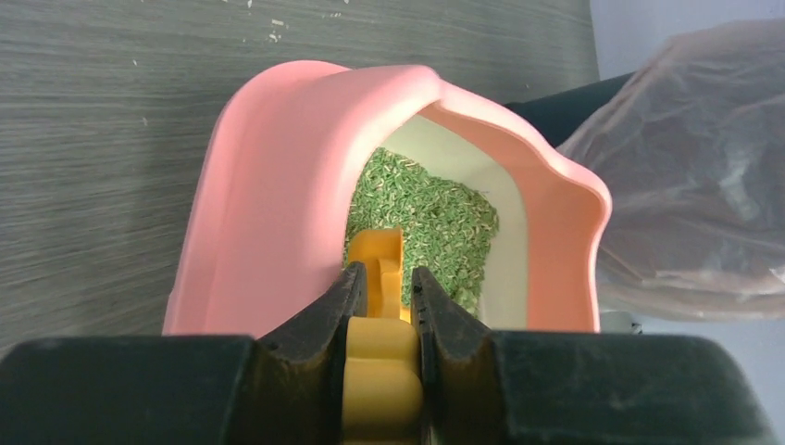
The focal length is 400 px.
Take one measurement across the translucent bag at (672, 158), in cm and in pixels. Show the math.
Physical size ≈ 23.6 cm
Opposite edges: (672, 38), (672, 318)
Size in the image = 318 − 38 = 280 px
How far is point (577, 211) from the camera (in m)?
0.288
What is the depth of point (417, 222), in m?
0.334
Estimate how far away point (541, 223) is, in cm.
33.0
